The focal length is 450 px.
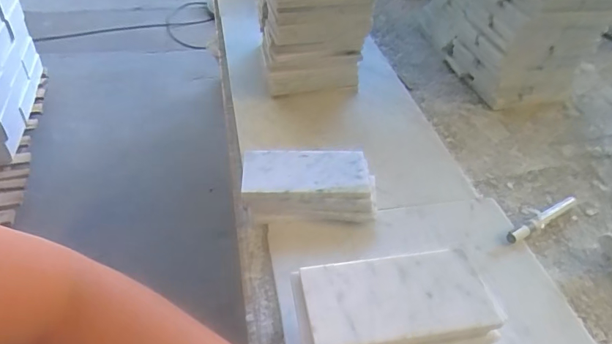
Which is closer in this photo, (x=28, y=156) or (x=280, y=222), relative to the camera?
(x=280, y=222)

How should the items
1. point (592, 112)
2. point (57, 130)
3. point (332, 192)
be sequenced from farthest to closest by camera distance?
point (57, 130) → point (592, 112) → point (332, 192)

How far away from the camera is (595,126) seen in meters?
0.733

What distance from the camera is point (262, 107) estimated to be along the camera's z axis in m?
0.699

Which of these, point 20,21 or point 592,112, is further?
point 20,21

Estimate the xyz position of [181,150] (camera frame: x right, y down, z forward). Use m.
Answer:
(-0.462, -0.080, 1.651)

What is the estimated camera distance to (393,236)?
0.536 meters

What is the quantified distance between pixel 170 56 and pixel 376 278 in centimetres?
174.2

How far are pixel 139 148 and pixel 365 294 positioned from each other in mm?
1432

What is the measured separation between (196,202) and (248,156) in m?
1.065

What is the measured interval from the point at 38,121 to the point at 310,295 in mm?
1498

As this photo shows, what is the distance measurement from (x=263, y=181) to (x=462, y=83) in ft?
1.541

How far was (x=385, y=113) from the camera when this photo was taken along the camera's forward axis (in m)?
0.705

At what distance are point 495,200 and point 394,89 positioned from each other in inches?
11.00

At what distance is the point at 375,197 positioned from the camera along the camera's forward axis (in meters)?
0.567

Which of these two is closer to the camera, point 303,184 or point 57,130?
point 303,184

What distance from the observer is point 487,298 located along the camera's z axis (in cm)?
36.7

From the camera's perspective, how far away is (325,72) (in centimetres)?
72.1

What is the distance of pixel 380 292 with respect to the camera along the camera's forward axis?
0.368 m

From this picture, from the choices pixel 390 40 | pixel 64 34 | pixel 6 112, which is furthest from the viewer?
pixel 64 34

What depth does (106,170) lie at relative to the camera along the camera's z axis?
5.077ft

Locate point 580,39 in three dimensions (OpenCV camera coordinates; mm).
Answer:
(437, -212, 711)

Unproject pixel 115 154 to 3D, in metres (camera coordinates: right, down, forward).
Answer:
(-0.676, -0.061, 1.581)
